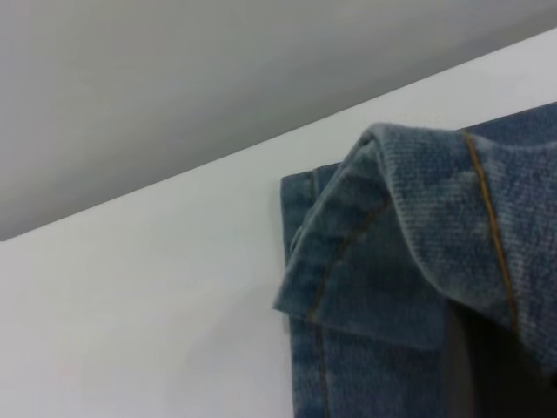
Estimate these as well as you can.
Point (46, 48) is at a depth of 29 centimeters.
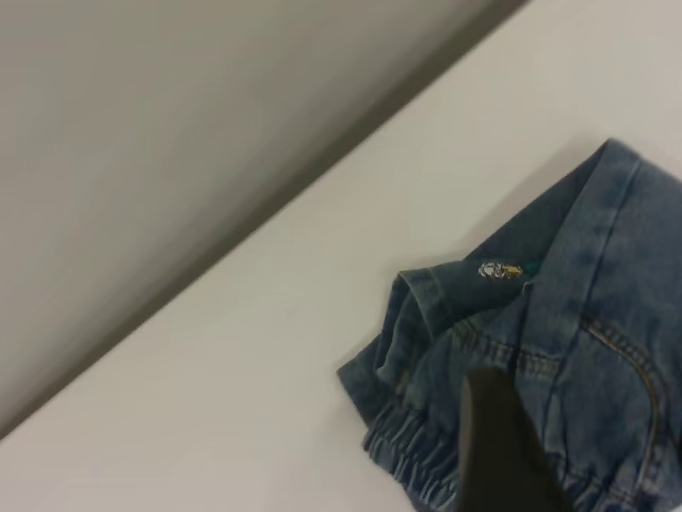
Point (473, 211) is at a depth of 36 centimeters.
